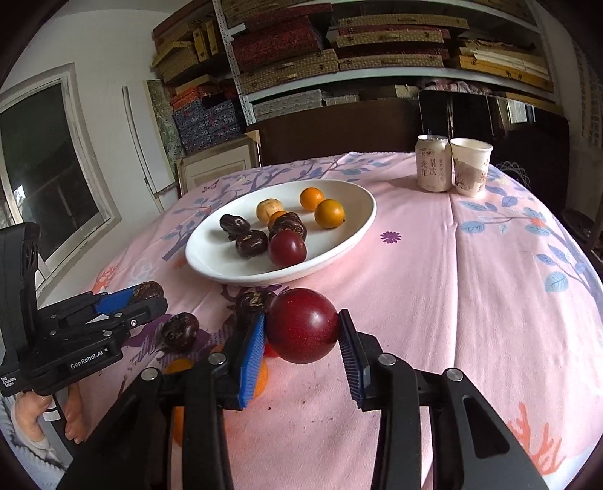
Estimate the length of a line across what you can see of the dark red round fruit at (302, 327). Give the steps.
Real size ≈ 4.1 cm
Opposite edges: (302, 287), (302, 364)
Size in the image = 364 - 287 = 77 px
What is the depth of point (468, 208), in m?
0.268
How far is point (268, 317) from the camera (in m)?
0.117
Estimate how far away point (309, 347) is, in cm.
10.7
